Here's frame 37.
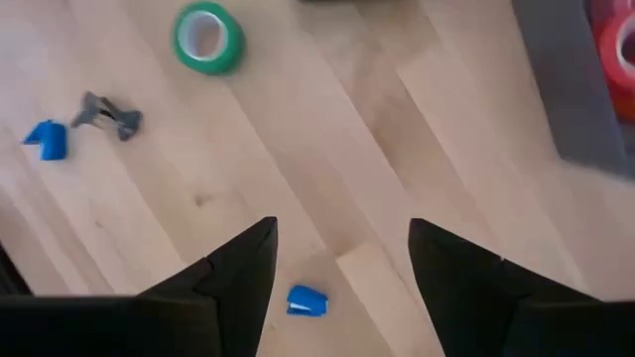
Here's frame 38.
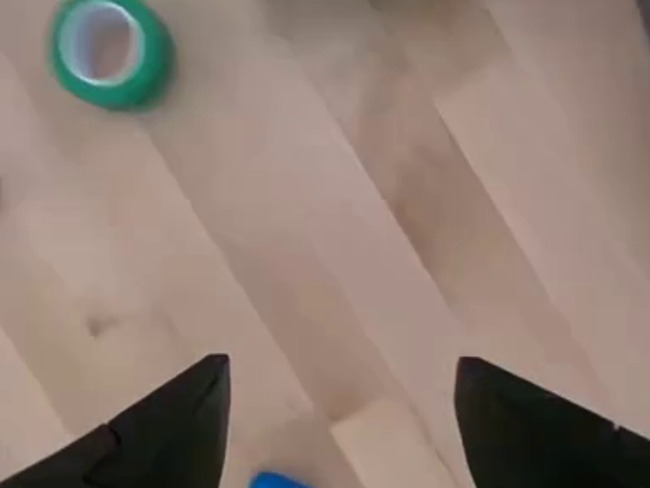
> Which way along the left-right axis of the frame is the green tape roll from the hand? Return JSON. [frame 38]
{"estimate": "left"}
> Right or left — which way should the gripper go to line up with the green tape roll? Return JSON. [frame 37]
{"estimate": "left"}
